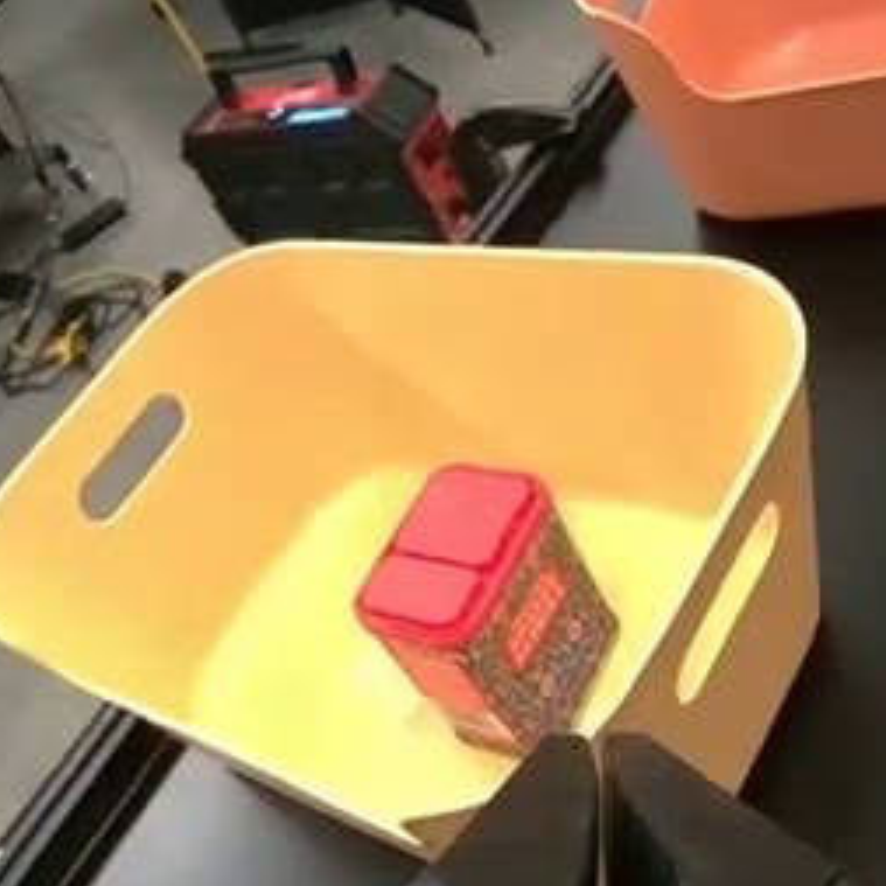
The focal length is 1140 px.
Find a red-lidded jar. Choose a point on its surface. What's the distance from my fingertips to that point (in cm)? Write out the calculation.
Where the fingertips would meet: pixel (598, 781), depth ≈ 11.0 cm
Red-lidded jar: pixel (488, 611), depth ≈ 34.7 cm
Ahead = object depth - fingertip depth = 34.7 - 11.0 = 23.7 cm
Right of the fingertips ≈ -1.2 cm
Down from the fingertips ≈ -1.1 cm
Distance = √(ahead² + right² + down²) = √(23.7² + (-1.2)² + (-1.1)²) = 23.8 cm
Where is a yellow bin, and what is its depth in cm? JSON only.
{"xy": [337, 365], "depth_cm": 47.2}
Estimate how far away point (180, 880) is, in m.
0.433
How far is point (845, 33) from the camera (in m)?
0.569
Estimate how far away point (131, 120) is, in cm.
315.7
